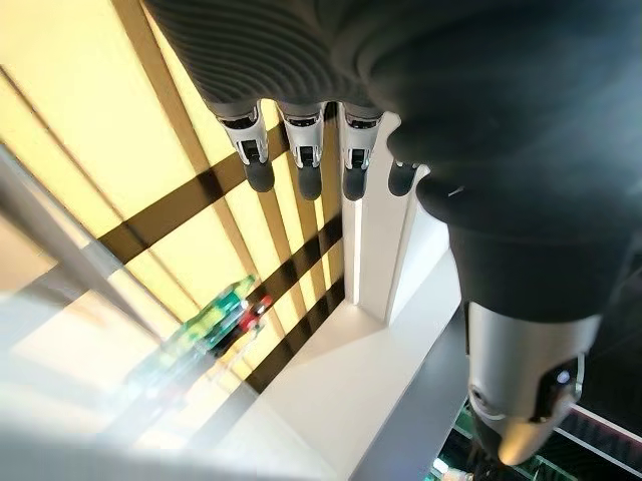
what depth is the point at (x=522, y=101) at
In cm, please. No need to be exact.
5 centimeters

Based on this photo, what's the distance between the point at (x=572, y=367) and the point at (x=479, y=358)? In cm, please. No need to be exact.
2 centimeters

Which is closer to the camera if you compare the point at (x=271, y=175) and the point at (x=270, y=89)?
the point at (x=270, y=89)

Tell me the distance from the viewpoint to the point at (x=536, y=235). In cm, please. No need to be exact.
6 centimeters

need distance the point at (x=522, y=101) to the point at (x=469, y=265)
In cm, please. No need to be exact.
4 centimeters

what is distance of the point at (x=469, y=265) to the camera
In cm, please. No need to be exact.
7 centimeters

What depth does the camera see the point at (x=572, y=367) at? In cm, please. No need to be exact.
8 centimeters

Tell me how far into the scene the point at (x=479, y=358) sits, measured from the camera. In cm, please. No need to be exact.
9 centimeters

